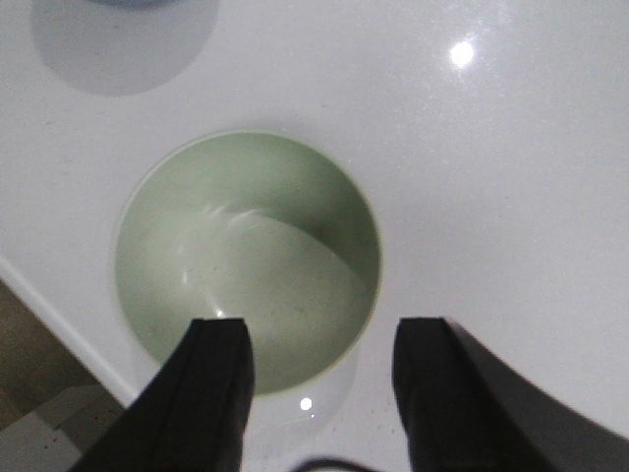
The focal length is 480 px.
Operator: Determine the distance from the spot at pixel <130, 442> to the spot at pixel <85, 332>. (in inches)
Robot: 9.8
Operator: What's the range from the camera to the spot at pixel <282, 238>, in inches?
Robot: 11.2
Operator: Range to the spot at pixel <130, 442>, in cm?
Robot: 7.5
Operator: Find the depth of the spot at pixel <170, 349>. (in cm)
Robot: 24.0
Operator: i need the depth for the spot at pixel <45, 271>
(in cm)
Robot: 30.7
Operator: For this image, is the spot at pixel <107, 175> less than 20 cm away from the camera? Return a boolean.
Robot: false
